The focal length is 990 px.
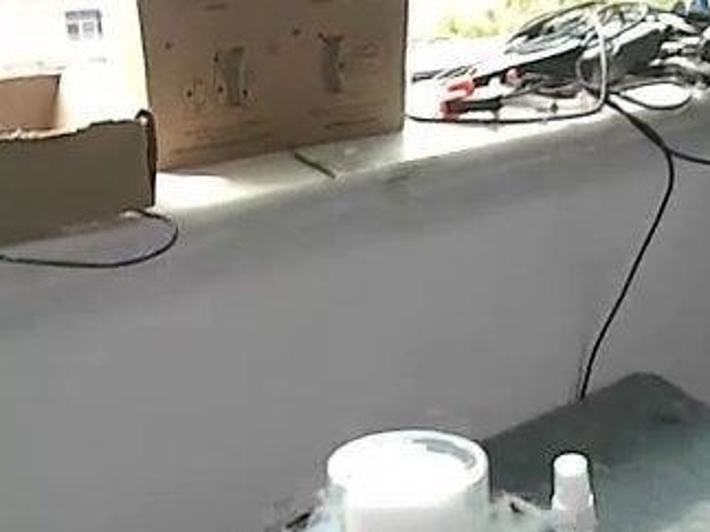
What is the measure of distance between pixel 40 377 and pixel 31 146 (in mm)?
137

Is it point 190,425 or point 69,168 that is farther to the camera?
point 190,425

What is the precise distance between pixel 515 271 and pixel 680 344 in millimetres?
280

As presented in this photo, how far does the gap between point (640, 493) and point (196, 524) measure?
35.9 cm

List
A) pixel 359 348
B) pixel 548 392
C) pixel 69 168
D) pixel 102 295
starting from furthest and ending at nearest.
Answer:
pixel 548 392
pixel 359 348
pixel 102 295
pixel 69 168

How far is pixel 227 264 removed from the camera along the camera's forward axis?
0.620 metres

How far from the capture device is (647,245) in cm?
89.6

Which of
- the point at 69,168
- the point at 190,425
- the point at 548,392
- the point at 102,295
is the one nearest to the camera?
the point at 69,168

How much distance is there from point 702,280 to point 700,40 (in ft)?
0.746

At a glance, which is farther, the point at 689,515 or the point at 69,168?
the point at 689,515

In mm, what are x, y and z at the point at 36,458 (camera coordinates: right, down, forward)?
(-183, 111, 570)

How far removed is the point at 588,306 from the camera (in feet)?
2.831

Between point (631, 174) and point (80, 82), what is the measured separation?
464 mm

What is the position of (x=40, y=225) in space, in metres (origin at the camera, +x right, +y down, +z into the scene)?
(-0.157, -0.020, 0.510)

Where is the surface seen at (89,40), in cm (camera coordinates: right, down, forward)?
(-27.7, -23.3, 108.3)

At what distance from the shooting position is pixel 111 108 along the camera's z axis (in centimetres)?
59.3

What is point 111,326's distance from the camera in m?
0.579

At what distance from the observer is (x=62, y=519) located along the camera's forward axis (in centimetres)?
59.2

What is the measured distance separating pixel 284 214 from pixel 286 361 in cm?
11.1

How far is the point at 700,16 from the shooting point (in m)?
1.006

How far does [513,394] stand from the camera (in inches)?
32.71

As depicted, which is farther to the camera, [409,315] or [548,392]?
[548,392]

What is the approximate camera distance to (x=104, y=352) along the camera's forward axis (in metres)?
0.580
